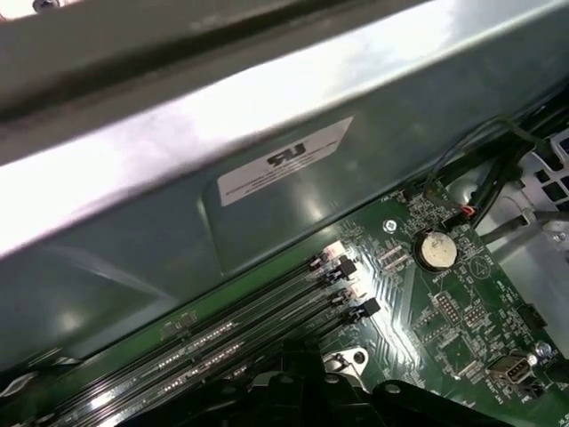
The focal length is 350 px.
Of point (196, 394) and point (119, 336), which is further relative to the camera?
point (119, 336)

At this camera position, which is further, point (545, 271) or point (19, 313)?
point (545, 271)

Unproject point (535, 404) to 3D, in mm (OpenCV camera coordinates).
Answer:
(126, 93, 174)

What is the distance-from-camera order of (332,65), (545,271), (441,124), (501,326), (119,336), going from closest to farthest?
(332,65) → (441,124) → (119,336) → (501,326) → (545,271)

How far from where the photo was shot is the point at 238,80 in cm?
3.1

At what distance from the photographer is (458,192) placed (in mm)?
220

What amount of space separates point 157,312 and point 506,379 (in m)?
0.17

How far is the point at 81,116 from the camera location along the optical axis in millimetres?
28

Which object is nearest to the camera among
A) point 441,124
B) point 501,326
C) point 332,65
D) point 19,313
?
point 332,65

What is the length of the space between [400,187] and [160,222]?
0.16m

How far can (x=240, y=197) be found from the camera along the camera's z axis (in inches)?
3.09

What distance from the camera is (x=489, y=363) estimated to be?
0.18 m

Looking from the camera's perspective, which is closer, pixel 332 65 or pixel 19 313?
pixel 332 65

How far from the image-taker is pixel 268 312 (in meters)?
0.17

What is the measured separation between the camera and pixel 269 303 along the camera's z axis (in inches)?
6.67

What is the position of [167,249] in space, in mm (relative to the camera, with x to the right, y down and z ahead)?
(-27, 8, 84)

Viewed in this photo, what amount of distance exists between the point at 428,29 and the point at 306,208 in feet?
0.29

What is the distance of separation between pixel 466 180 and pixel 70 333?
0.23 metres

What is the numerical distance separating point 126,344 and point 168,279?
6.9 cm

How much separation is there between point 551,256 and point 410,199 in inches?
3.97

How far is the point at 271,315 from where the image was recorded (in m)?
0.17

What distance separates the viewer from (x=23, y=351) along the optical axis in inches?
4.23

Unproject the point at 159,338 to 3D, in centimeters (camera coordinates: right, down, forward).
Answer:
(-5.6, 5.5, 15.9)
